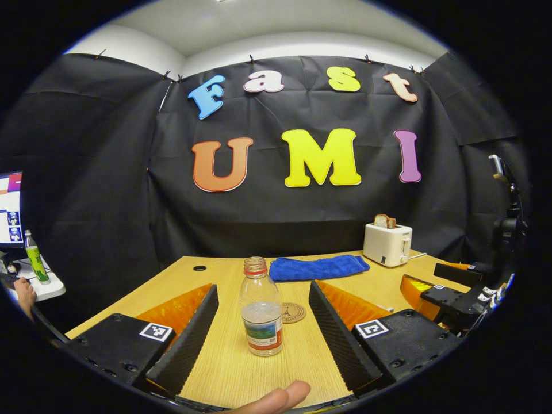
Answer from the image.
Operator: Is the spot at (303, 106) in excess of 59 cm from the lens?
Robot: yes
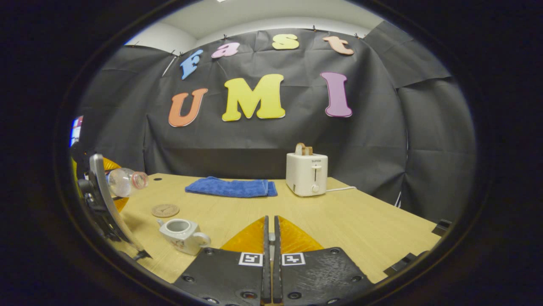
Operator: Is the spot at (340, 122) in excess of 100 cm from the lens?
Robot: no
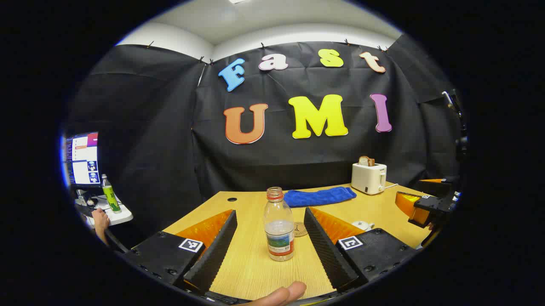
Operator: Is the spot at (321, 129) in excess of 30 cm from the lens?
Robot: yes
